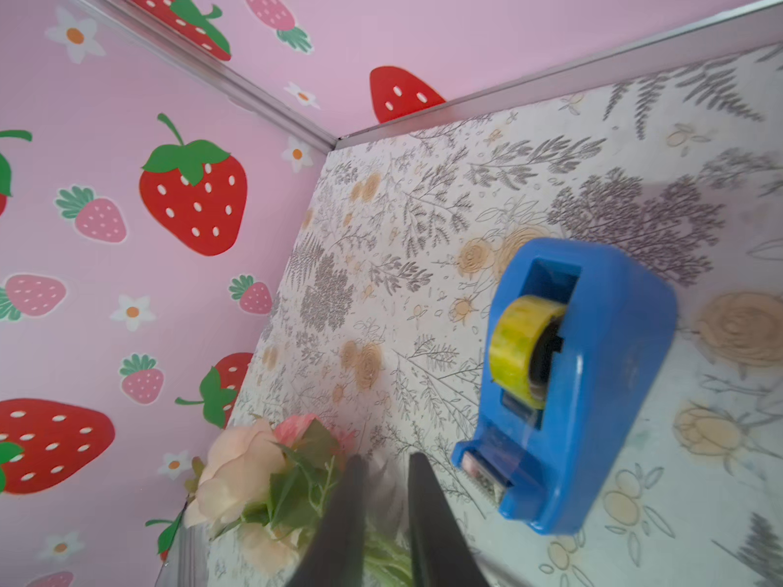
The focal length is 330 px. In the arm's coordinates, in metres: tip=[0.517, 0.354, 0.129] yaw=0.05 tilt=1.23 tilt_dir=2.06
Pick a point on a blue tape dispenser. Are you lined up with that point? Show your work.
Blue tape dispenser: pixel (584, 312)
Where the gripper would land if lowered vertically: (528, 487)
Error right in the picture ≈ 0.046 m
Error up in the picture ≈ 0.052 m
Picture right, in the arm's axes = (cos(yaw), sin(yaw)) = (cos(0.05), sin(0.05)) = (0.999, 0.050)
Picture up, in the arm's axes = (-sin(yaw), cos(yaw)) = (-0.050, 0.999)
Move = error right × picture right + error up × picture up = 0.046 × (0.999, 0.050) + 0.052 × (-0.050, 0.999) = (0.043, 0.054) m
Goal = tip + move = (0.517, 0.354) + (0.043, 0.054) = (0.560, 0.408) m
Distance to move = √(0.043² + 0.054²) = 0.069 m
Lined up (within 0.02 m)? 0.069 ≥ 0.02, so no
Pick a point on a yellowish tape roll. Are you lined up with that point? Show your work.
Yellowish tape roll: pixel (531, 314)
Where the gripper would land if lowered vertically: (528, 487)
Error right in the picture ≈ 0.029 m
Error up in the picture ≈ 0.056 m
Picture right, in the arm's axes = (cos(yaw), sin(yaw)) = (cos(0.05), sin(0.05)) = (0.999, 0.050)
Picture up, in the arm's axes = (-sin(yaw), cos(yaw)) = (-0.050, 0.999)
Move = error right × picture right + error up × picture up = 0.029 × (0.999, 0.050) + 0.056 × (-0.050, 0.999) = (0.026, 0.057) m
Goal = tip + move = (0.517, 0.354) + (0.026, 0.057) = (0.543, 0.411) m
Distance to move = √(0.026² + 0.057²) = 0.063 m
Lined up (within 0.02 m)? 0.063 ≥ 0.02, so no
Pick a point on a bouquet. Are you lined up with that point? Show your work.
Bouquet: pixel (270, 475)
Where the gripper would land if lowered vertically: (528, 487)
Error right in the picture ≈ -0.191 m
Error up in the picture ≈ 0.013 m
Picture right, in the arm's axes = (cos(yaw), sin(yaw)) = (cos(0.05), sin(0.05)) = (0.999, 0.050)
Picture up, in the arm's axes = (-sin(yaw), cos(yaw)) = (-0.050, 0.999)
Move = error right × picture right + error up × picture up = -0.191 × (0.999, 0.050) + 0.013 × (-0.050, 0.999) = (-0.191, 0.003) m
Goal = tip + move = (0.517, 0.354) + (-0.191, 0.003) = (0.326, 0.357) m
Distance to move = √((-0.191)² + 0.003²) = 0.191 m
Lined up (within 0.02 m)? 0.191 ≥ 0.02, so no
